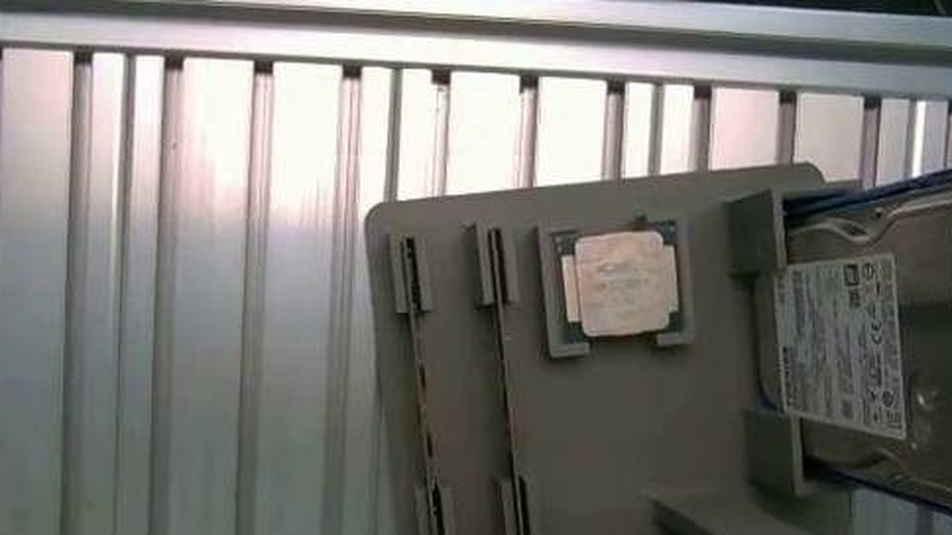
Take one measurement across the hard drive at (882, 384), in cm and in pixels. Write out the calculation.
True span ≈ 10.2 cm
Opposite edges: (882, 193), (882, 488)
Span in pixels = 488 - 193 = 295 px
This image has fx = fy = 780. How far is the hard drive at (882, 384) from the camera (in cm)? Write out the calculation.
Distance from the camera = focal length * true span / span in pixels = 780 * 10.2 / 295 = 27.0 cm
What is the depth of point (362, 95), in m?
0.346
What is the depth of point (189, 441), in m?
0.348
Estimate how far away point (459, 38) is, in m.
0.347
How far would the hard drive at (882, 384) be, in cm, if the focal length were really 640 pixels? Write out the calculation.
Distance from the camera = focal length * true span / span in pixels = 640 * 10.2 / 295 = 22.1 cm
